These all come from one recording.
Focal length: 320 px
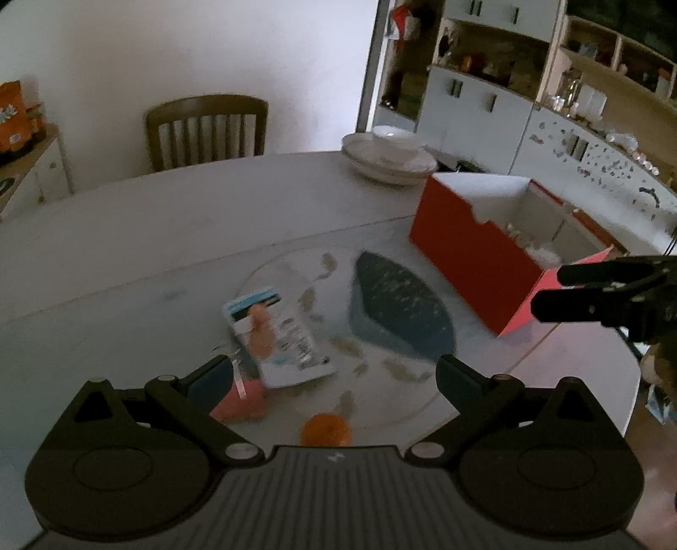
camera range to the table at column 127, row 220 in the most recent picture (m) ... 0.41
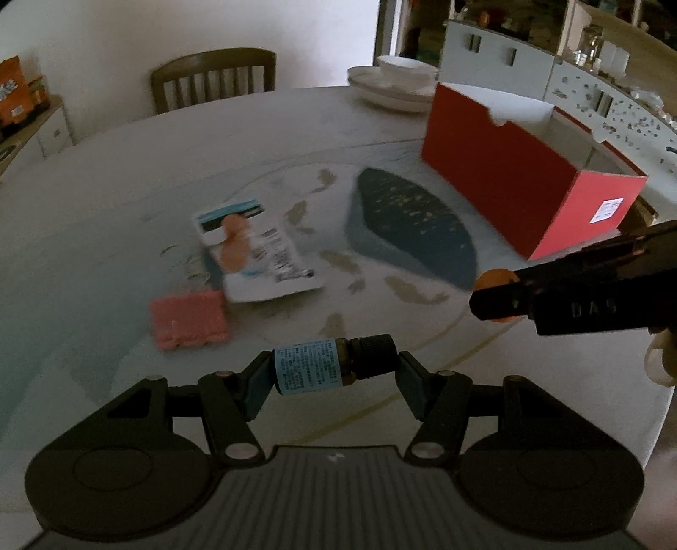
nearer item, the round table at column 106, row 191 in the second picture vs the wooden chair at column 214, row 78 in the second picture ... round table
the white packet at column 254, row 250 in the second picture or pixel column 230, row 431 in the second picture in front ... pixel column 230, row 431 in the second picture
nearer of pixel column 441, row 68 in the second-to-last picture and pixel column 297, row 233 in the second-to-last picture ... pixel column 297, row 233 in the second-to-last picture
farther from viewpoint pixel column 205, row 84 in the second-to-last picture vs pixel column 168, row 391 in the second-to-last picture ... pixel column 205, row 84 in the second-to-last picture
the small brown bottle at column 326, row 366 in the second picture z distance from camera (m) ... 0.14
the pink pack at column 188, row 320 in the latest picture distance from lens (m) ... 0.19
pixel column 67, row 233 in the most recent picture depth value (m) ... 0.26
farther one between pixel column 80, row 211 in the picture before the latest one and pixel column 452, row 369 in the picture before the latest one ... pixel column 80, row 211 in the picture before the latest one
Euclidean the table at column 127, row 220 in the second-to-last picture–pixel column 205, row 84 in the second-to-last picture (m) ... 0.84
